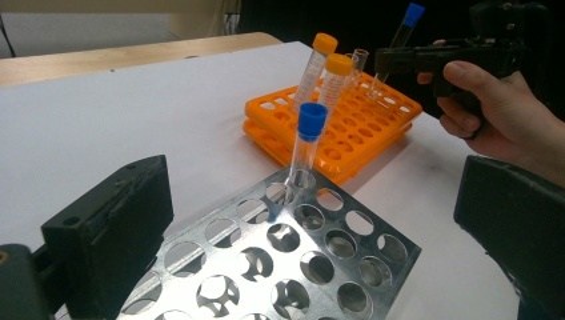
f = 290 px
Jaw opening for the cap at (312, 115)?
Answer: 1.4 cm
longest dimension the cap at (312, 115)
Answer: 2.2 cm
Where along the depth axis is the orange rack, counting from the camera?
Answer: 33.3 cm
